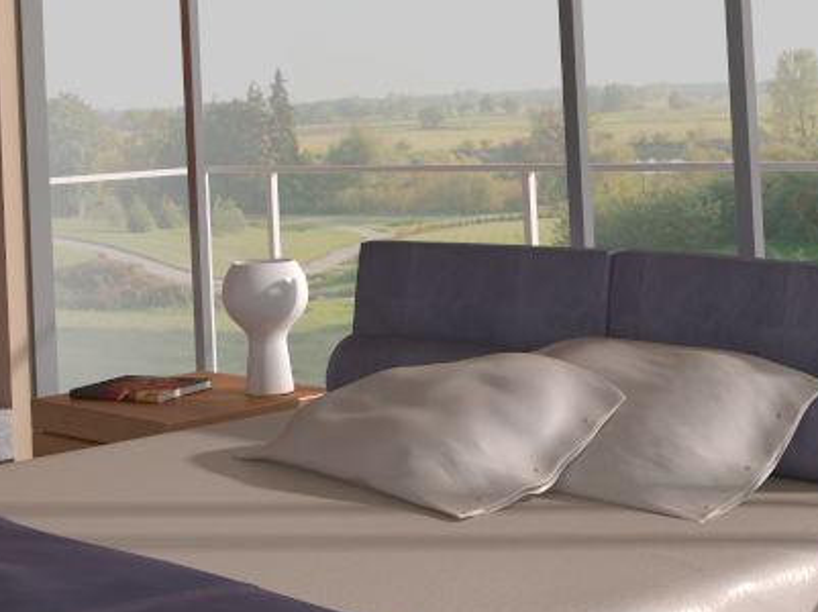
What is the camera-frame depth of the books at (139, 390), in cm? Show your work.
Edge pixels: (72, 389), (209, 389)
True size across the view ≈ 36.1 cm
Size in the image = 209 - 72 = 137 px
Focal length ≈ 1810 px
Distance from the camera = focal length × true size / size in the image = 1810 × 36.1 / 137 = 476.9 cm
